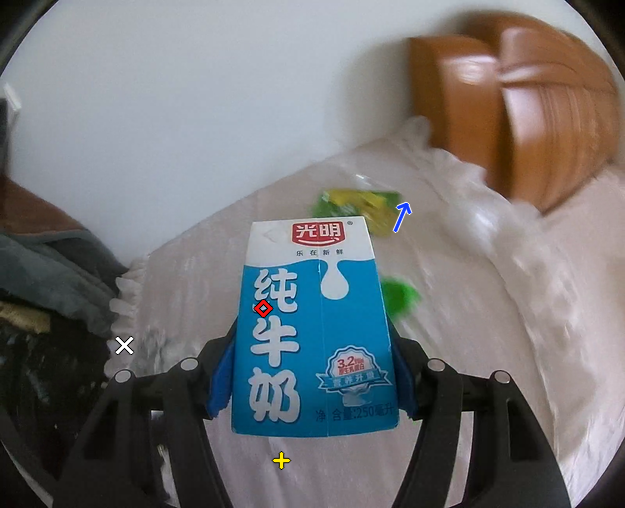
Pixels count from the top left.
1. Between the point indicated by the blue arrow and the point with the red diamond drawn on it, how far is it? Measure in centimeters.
25.4 centimetres
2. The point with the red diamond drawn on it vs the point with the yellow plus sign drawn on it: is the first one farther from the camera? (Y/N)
N
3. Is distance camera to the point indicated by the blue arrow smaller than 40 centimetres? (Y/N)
Y
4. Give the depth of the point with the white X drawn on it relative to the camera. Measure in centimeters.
32.3 centimetres
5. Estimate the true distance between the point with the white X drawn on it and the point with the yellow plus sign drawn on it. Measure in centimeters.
34.8 centimetres
